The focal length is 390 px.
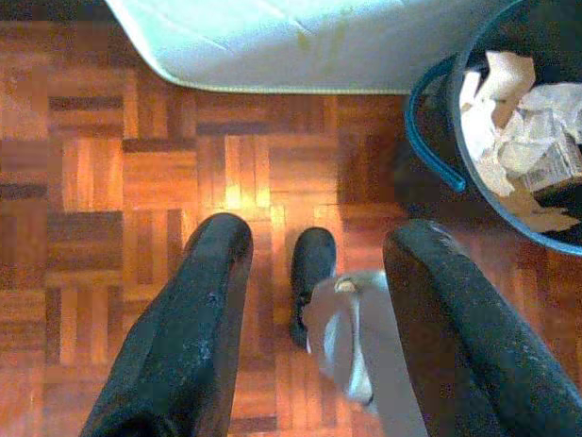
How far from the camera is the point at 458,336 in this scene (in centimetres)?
6.2

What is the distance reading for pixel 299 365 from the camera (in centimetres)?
64.6

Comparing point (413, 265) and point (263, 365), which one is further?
point (263, 365)

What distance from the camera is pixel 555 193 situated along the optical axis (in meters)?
0.528

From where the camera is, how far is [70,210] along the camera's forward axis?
64.2cm

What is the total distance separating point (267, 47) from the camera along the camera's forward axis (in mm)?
529

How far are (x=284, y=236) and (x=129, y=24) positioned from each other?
1.258 ft

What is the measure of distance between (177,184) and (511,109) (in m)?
0.525

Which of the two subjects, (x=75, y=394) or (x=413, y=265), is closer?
(x=413, y=265)

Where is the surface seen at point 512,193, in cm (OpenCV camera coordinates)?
(31.2, -3.4, 52.9)

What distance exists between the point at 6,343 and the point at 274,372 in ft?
1.468

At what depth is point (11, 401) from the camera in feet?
2.019

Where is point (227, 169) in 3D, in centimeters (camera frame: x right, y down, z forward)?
(-11.0, -8.5, 65.8)

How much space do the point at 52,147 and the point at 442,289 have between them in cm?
73.8

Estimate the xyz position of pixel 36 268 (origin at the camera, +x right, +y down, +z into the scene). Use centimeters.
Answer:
(-42.9, 8.4, 63.2)

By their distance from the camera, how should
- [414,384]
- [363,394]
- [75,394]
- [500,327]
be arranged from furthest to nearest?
[75,394], [363,394], [414,384], [500,327]

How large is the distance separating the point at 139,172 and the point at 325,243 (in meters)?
0.343

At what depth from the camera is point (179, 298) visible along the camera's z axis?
0.215 ft

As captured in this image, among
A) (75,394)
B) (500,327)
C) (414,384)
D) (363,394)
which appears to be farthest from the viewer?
(75,394)

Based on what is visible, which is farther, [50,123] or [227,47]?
[50,123]

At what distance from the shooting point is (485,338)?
60 millimetres

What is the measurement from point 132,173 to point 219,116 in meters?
0.179

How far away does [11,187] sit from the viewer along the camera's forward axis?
0.640 m
